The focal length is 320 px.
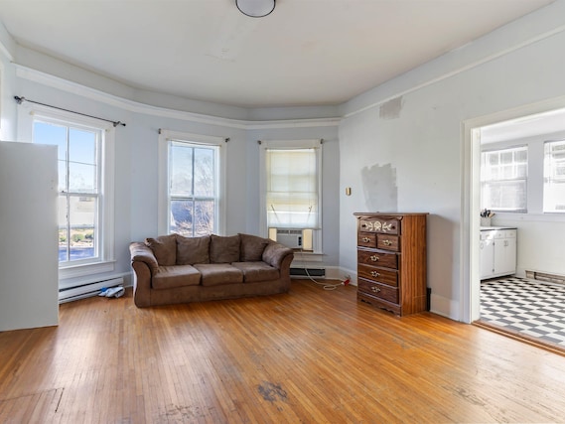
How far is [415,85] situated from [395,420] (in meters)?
3.74

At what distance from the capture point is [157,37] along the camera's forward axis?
11.2 ft

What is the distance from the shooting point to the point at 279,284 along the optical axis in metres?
4.72

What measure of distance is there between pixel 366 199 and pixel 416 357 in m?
2.70

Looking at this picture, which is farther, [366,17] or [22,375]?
[366,17]

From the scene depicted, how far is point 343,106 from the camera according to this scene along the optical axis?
5511 millimetres

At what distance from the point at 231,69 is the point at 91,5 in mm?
1651

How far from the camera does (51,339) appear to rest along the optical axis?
120 inches

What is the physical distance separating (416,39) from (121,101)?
4.03m

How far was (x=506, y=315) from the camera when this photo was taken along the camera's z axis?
374 cm

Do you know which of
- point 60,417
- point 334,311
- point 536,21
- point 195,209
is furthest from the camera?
point 195,209

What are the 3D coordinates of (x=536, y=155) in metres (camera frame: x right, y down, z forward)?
(4.54, -1.01, 5.67)

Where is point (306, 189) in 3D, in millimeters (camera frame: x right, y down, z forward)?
(426, -404, 5669)

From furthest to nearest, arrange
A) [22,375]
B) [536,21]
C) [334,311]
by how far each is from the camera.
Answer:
[334,311], [536,21], [22,375]

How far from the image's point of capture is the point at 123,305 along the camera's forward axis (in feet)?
13.4

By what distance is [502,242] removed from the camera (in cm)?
557

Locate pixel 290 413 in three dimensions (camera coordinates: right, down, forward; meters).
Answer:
(0.05, 1.23, 1.95)

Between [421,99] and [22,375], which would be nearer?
[22,375]

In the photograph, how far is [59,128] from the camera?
4185 mm

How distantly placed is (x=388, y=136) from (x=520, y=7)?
1.96 meters

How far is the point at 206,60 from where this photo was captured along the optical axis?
3.92m

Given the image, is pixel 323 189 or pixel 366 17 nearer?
pixel 366 17

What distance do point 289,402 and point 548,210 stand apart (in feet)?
19.3
